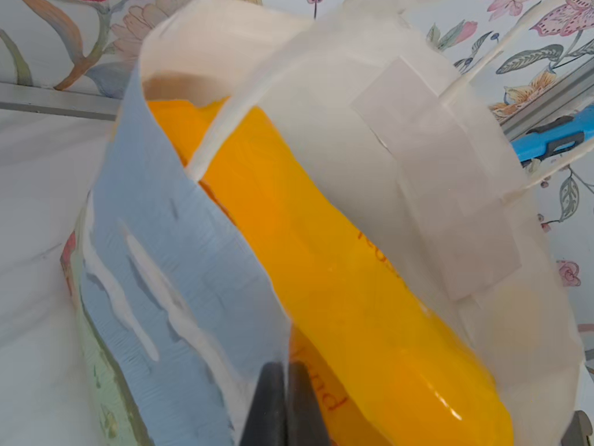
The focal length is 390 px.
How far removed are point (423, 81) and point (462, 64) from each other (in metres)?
0.470

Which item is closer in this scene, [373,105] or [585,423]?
[373,105]

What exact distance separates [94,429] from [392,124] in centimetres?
27.4

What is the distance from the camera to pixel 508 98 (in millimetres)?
697

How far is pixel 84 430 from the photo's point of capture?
282mm

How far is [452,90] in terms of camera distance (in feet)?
0.630

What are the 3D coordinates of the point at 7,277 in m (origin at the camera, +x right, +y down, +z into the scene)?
(-0.214, 0.036, 0.289)

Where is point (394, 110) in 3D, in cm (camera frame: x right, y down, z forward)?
(5.0, -5.5, 19.8)

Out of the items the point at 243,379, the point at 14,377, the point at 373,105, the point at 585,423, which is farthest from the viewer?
the point at 585,423

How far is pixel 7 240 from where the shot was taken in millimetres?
297

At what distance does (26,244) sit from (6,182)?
2.13 inches

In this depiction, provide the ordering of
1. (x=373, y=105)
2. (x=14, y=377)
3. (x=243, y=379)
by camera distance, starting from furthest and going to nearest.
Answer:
(x=14, y=377) → (x=373, y=105) → (x=243, y=379)

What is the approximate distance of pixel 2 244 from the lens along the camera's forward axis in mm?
294

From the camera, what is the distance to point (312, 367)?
11.3 cm

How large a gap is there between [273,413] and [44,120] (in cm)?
37.3

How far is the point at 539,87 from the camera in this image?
0.682 meters

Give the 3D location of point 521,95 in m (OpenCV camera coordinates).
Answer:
(0.406, -0.218, 0.695)

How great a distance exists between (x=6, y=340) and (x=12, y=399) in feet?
0.117

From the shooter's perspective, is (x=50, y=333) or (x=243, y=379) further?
(x=50, y=333)

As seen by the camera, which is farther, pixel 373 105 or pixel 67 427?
pixel 67 427

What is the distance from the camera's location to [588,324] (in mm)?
712

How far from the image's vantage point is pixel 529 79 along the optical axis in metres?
0.657

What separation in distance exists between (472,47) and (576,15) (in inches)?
5.97
